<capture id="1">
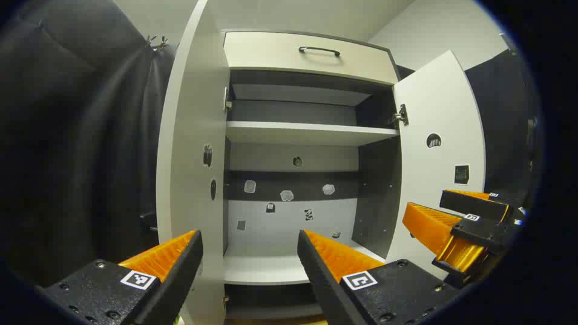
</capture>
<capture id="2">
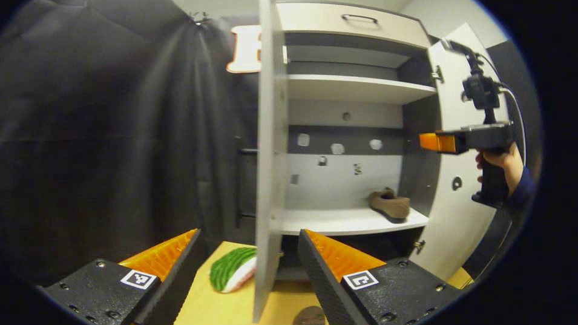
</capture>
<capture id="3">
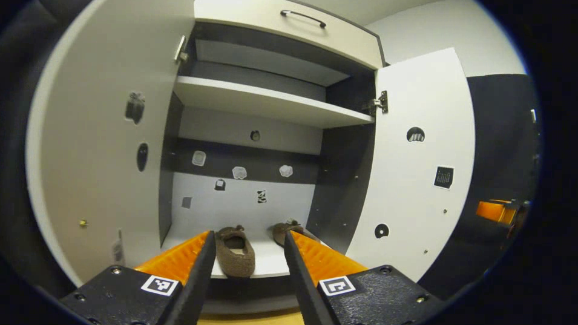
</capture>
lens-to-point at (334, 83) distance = 624 mm
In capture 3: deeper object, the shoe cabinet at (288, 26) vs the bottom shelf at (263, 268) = the bottom shelf
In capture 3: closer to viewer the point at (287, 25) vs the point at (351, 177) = the point at (287, 25)
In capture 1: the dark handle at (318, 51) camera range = 486 mm
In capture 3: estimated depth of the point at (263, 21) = 297 mm
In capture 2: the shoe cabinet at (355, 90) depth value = 582 mm
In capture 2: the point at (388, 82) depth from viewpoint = 480 mm
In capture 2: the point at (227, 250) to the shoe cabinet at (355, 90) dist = 971 mm
